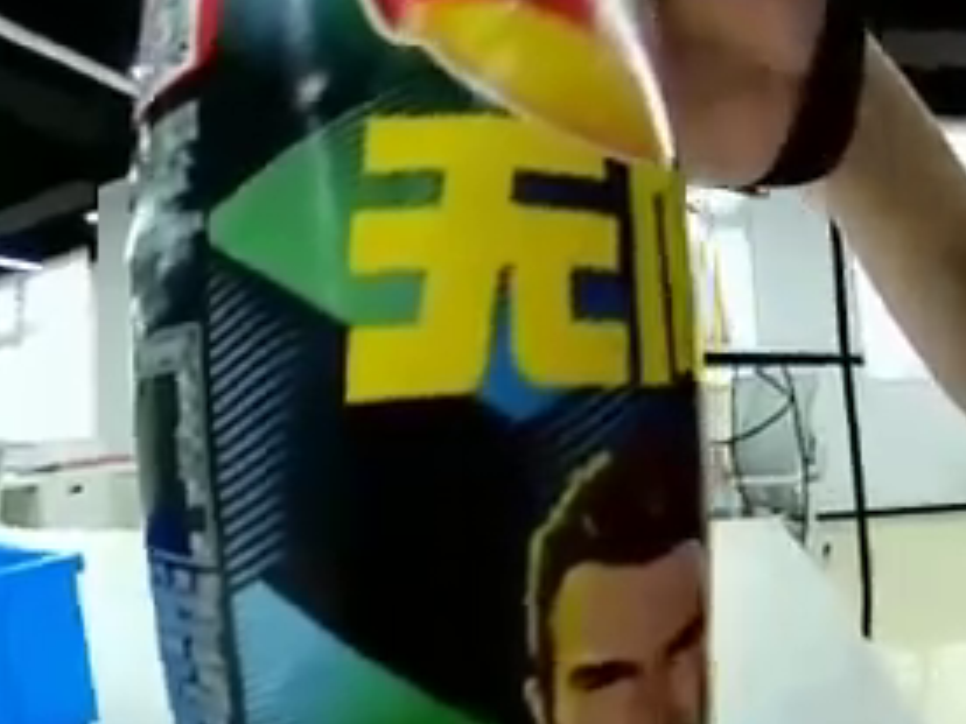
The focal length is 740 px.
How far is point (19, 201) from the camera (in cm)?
444.8
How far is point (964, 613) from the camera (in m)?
2.325
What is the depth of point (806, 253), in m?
4.275
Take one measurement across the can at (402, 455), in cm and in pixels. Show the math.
Actual size ≈ 5.1 cm
Endpoints: (140, 469), (699, 441)
Size in pixels = √((699 − 140)² + (469 − 441)²) = 560 px
